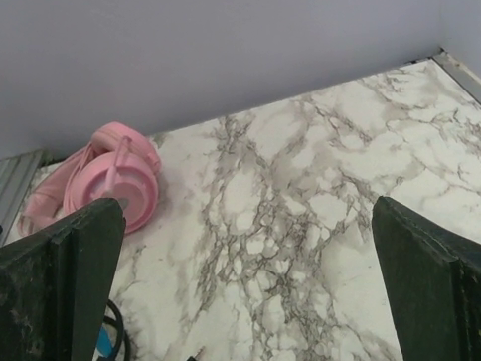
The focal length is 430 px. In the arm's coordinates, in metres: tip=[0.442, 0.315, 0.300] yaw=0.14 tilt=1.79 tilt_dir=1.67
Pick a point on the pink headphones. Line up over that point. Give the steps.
Pink headphones: pixel (110, 170)
Going straight down, the gripper lands: below the image
Gap right in the image ≈ -0.205 m
Gap up in the image ≈ 0.272 m
Image right, in the arm's axes = (cos(yaw), sin(yaw)) = (cos(0.14), sin(0.14)) = (0.990, 0.140)
Image up, in the arm's axes = (-sin(yaw), cos(yaw)) = (-0.140, 0.990)
Move = gap right × image right + gap up × image up = -0.205 × (0.990, 0.140) + 0.272 × (-0.140, 0.990) = (-0.241, 0.241) m
New position = tip + move = (0.442, 0.315) + (-0.241, 0.241) = (0.201, 0.556) m
Length of the move = √((-0.241)² + 0.241²) = 0.341 m
Lined up before moving (within 0.02 m)? 0.341 ≥ 0.02, so no
